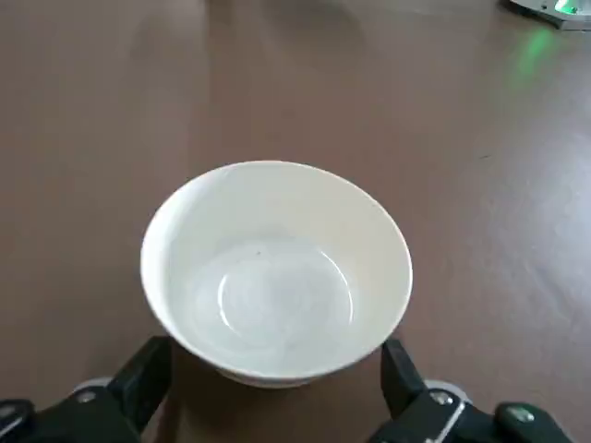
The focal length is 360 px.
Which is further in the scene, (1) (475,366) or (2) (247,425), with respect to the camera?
(1) (475,366)

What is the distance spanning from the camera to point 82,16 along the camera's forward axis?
1.306 ft

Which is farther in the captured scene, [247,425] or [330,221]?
[330,221]

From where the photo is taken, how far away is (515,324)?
205mm

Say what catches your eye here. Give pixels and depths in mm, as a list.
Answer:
- bowl [275,278]: 200 mm

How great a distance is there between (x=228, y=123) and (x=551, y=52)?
20.20 inches

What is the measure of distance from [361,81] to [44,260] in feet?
1.08

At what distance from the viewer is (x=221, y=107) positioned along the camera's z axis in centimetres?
31.2

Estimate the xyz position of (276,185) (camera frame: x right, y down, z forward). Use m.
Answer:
(-0.012, -0.024, 0.205)

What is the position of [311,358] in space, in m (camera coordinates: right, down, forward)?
(0.007, 0.064, 0.172)

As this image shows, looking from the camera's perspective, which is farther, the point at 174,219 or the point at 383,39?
the point at 383,39

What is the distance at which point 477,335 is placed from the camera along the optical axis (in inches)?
7.75

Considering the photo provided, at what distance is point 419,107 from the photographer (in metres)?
0.36

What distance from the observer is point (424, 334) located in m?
0.19

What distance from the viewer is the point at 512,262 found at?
236 millimetres

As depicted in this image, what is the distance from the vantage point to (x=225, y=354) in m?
0.17

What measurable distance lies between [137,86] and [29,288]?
0.21m

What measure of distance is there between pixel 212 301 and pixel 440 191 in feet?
0.63
